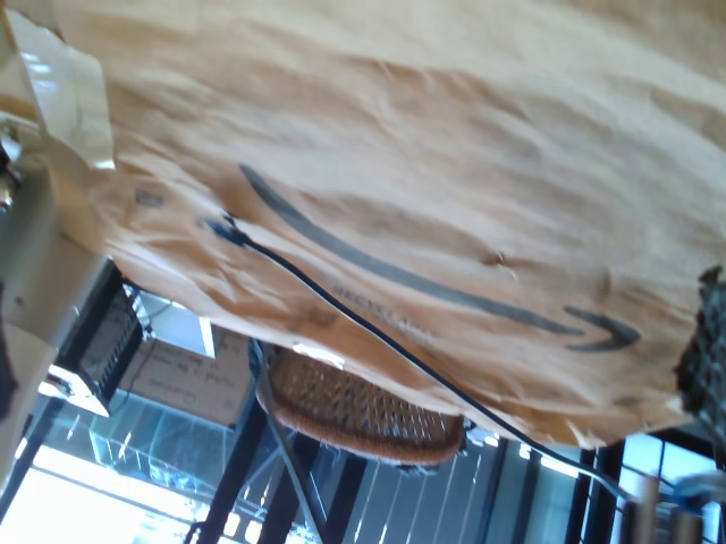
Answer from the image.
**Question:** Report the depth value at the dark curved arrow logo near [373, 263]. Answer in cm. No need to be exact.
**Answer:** 44 centimetres.

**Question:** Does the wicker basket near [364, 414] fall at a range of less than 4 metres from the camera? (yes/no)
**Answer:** Yes.

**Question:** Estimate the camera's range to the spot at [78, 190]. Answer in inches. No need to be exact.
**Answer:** 19 inches.

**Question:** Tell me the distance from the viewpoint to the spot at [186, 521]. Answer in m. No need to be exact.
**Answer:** 2.89 metres.

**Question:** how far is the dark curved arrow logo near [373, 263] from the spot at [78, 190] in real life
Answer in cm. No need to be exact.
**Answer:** 21 centimetres.

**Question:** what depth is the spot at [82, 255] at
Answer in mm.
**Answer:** 580 millimetres.

